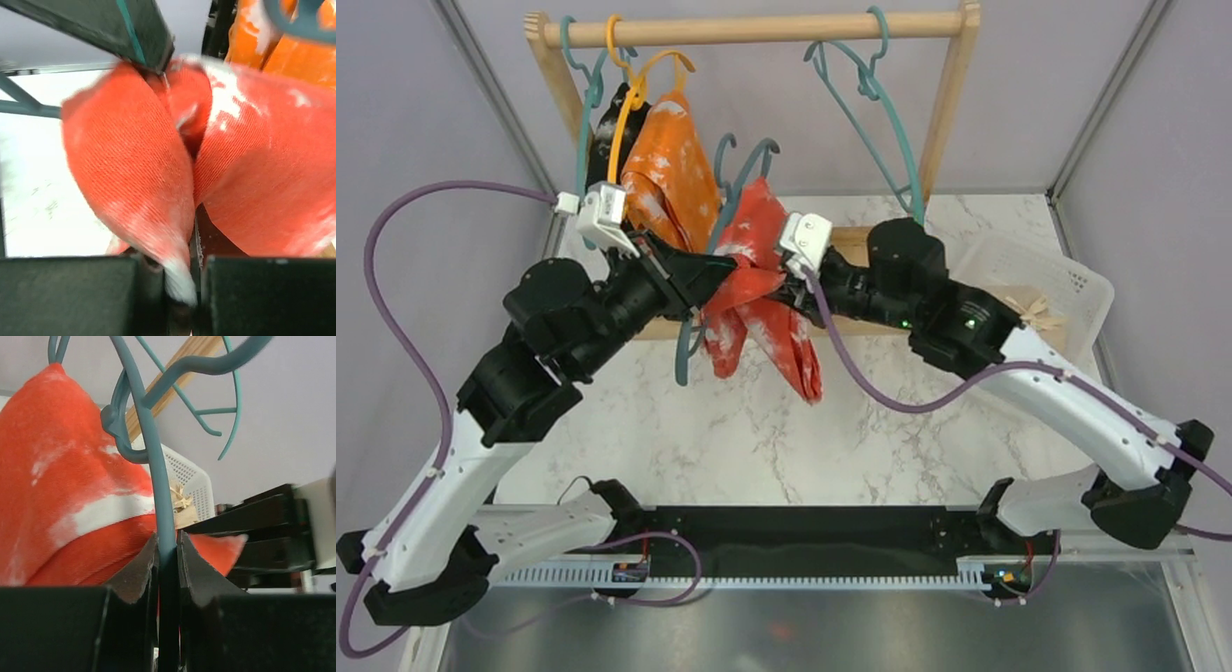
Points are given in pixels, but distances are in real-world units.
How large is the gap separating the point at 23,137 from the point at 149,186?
0.568 meters

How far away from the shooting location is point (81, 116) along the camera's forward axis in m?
0.085

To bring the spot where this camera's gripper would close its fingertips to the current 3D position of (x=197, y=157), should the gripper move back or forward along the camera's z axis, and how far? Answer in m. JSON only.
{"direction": "back", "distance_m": 0.043}

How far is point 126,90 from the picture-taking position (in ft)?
0.289

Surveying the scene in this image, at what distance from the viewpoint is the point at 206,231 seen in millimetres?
97

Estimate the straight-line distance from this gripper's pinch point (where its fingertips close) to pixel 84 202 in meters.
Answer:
0.413

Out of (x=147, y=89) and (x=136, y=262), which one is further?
(x=147, y=89)

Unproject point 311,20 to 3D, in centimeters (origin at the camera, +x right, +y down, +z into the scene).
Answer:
(6.2, -6.4, 11.4)

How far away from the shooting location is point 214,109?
10.5 centimetres

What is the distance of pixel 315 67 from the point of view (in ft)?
0.989

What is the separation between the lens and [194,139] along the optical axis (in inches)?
4.21

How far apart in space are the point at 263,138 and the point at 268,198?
3.8 centimetres

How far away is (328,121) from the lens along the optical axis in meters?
0.139

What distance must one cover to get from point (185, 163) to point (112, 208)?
0.103 ft

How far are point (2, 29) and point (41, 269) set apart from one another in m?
0.739

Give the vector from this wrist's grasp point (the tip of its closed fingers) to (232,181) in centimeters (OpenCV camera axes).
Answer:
(1.9, -1.5, -3.0)

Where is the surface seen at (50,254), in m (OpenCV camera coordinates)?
(-0.197, 0.145, 0.473)

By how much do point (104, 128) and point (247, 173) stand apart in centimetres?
6.8

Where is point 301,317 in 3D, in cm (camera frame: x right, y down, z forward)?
(1.5, 1.6, 2.9)

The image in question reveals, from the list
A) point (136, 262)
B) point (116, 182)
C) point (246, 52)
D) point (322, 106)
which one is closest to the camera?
point (136, 262)

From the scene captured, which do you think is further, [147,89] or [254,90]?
[254,90]

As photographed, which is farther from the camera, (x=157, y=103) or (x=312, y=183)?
(x=312, y=183)

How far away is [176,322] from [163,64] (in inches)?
3.13

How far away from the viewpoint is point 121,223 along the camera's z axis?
7.3cm

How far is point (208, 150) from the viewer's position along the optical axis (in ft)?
0.347

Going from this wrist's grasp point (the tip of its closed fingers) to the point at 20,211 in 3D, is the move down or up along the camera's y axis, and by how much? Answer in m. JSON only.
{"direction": "down", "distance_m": 0.056}

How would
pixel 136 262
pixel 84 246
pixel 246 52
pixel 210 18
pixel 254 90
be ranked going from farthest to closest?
pixel 84 246 → pixel 210 18 → pixel 246 52 → pixel 254 90 → pixel 136 262
